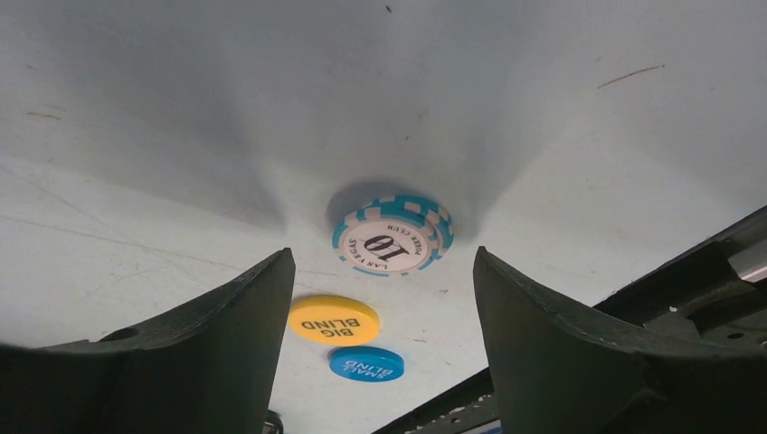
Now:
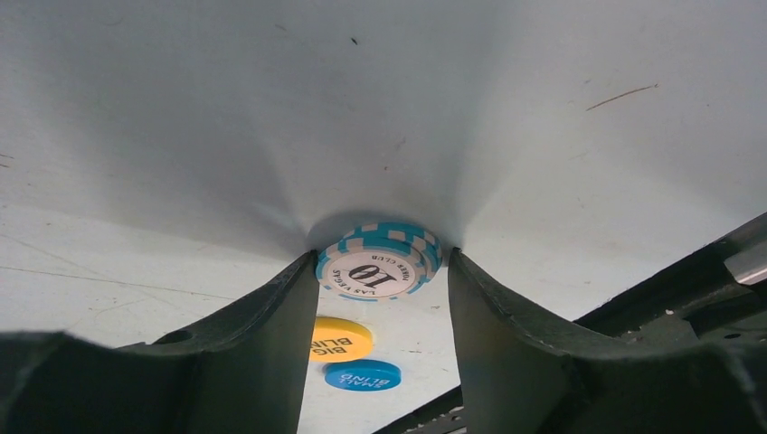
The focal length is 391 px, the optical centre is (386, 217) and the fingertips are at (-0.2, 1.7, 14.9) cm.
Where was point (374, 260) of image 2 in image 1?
[389, 230]
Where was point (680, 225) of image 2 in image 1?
[683, 214]
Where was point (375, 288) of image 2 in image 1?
[388, 262]
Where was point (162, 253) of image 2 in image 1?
[187, 218]
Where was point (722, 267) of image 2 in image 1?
[725, 264]
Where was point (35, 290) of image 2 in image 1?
[64, 251]
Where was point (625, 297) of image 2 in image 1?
[629, 291]
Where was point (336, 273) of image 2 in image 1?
[352, 243]
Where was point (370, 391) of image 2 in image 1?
[372, 383]
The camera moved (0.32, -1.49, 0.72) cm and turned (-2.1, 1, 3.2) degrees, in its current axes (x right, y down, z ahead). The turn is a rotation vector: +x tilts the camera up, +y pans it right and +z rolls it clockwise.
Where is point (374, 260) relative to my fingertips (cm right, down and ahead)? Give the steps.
Match in image 1: (389, 230)
Lens distortion: small
With the camera's turn undone = (389, 230) rotated by (2.1, -1, -3.2) degrees = (382, 216)
Disparity in y = 216 - 260 = -44 px
Pixels from centre = 216 - 217 = -1 px
Depth = (focal length * move down - pixels from centre * move ahead) / disparity = (391 * (-1.49) - (-1) * 0.72) / (-44) = (-582.59 - (-0.72)) / (-44) = -581.87 / (-44) = 13.2 cm
Right of the camera = (x - centre x) * depth / focal length = (374 - 386) * 13.2 / 391 = -0.4 cm
Down from the camera = (y - centre y) * depth / focal length = (260 - 217) * 13.2 / 391 = 1.5 cm
From the fingertips = (right, down, depth) - fingertips = (-0.4, 1.5, 13.2) - (-0.2, 1.7, 14.9) = (-0.2, -0.2, -1.7) cm
Would closing now pinch that exact spot? maybe
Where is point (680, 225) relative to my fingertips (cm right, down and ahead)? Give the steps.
Match in image 1: (683, 214)
Lens distortion: small
With the camera's turn undone = (683, 214) rotated by (2.1, -1, -3.2) degrees = (672, 184)
Disparity in y = 184 - 225 = -41 px
Pixels from centre = 184 - 217 = -33 px
Depth = (focal length * move down - pixels from centre * move ahead) / disparity = (391 * (-1.49) - (-33) * 0.72) / (-41) = (-582.59 - (-23.76)) / (-41) = -558.83 / (-41) = 13.6 cm
Right of the camera: about 10.4 cm
Down from the camera: about 0.3 cm
From the fingertips = (right, down, depth) - fingertips = (10.4, 0.3, 13.6) - (-0.2, 1.7, 14.9) = (10.6, -1.4, -1.3) cm
Would closing now pinch that exact spot? no
